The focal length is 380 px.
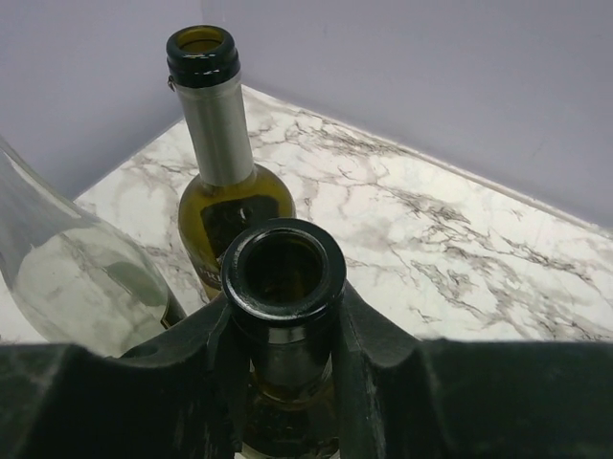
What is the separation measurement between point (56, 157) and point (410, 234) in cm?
45.8

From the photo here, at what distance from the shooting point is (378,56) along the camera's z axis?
48.4 cm

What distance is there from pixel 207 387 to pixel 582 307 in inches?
18.07

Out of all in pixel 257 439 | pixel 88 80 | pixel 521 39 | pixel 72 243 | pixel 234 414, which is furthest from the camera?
pixel 88 80

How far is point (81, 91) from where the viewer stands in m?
0.470

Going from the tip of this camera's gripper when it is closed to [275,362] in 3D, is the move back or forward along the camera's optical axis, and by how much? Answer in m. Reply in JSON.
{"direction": "back", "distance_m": 0.041}

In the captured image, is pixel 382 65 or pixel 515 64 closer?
pixel 515 64

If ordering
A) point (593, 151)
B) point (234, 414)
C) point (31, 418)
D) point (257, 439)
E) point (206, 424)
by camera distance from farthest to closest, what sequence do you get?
point (593, 151) → point (257, 439) → point (234, 414) → point (206, 424) → point (31, 418)

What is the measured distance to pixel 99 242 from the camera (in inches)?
8.46

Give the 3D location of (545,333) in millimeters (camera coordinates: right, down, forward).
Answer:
(243, 104, 383)

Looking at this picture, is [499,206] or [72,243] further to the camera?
[499,206]

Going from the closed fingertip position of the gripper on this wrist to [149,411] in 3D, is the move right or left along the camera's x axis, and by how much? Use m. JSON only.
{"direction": "left", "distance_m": 0.016}

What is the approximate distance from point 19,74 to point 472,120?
528 millimetres

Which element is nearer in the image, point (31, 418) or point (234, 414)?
point (31, 418)

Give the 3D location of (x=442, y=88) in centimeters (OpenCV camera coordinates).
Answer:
(16.6, -18.0, 46.7)

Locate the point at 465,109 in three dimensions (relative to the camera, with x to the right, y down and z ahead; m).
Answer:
(0.197, -0.155, 0.469)

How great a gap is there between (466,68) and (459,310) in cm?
27.8

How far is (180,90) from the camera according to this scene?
153 mm

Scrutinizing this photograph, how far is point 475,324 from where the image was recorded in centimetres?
38.7

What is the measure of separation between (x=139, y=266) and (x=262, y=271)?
16.9 centimetres

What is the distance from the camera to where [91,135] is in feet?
1.658

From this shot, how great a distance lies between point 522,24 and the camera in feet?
1.231

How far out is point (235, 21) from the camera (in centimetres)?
56.5

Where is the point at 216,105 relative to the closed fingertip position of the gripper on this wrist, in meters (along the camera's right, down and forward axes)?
(-0.033, -0.073, 0.008)

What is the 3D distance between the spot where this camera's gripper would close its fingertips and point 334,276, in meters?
0.055

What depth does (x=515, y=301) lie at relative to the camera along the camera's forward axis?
0.404m

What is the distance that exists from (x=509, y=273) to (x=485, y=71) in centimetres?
23.3
